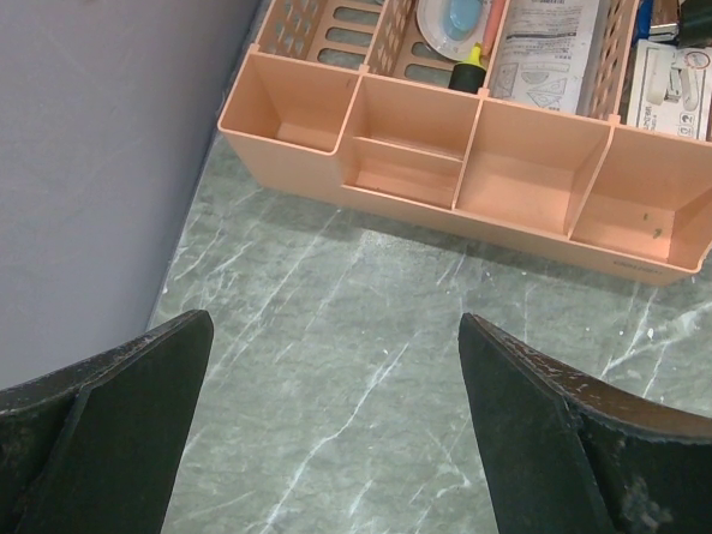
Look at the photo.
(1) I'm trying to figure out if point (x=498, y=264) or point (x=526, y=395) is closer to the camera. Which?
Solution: Point (x=526, y=395).
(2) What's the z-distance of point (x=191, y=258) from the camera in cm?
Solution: 38.3 cm.
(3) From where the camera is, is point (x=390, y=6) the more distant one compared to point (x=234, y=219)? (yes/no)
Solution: No.
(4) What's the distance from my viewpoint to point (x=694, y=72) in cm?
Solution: 33.9 cm.
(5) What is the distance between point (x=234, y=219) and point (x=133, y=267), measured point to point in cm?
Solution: 8.7 cm.
